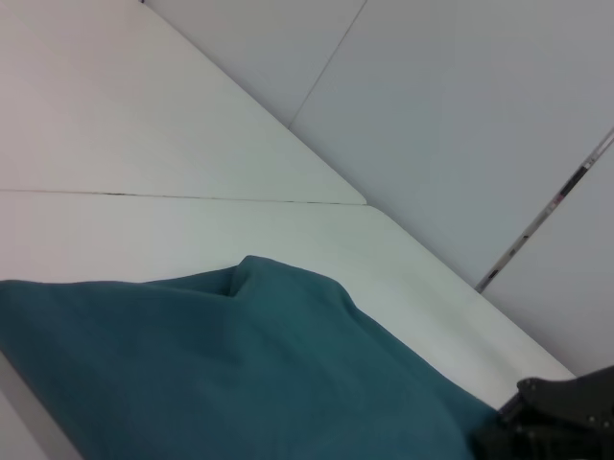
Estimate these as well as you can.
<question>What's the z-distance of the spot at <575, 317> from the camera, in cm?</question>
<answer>About 73.5 centimetres.</answer>
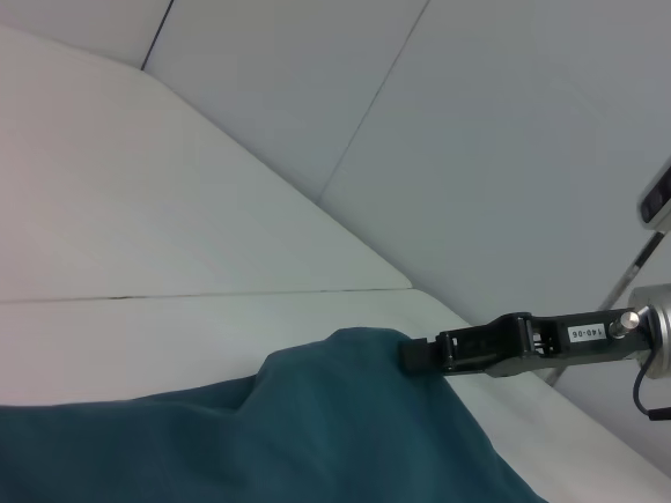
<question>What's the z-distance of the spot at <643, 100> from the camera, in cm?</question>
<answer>About 75.5 centimetres.</answer>
